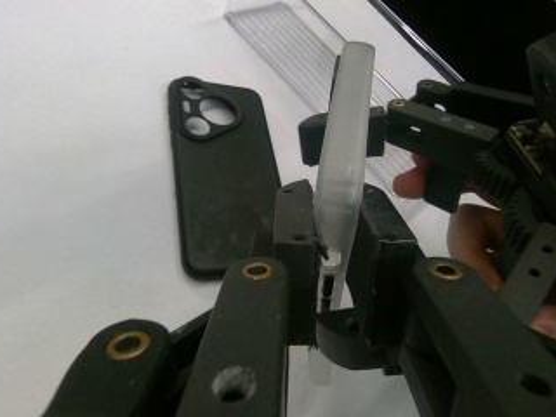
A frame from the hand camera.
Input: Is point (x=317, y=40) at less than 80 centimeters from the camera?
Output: Yes
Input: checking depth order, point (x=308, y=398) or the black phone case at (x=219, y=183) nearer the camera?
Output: Point (x=308, y=398)
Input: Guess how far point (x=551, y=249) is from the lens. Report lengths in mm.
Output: Approximately 115 millimeters
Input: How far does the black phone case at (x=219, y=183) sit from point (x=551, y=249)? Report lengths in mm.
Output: Approximately 196 millimeters
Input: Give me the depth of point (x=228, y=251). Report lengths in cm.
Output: Approximately 24.0 centimeters
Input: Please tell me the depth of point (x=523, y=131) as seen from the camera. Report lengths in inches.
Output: Approximately 5.5 inches
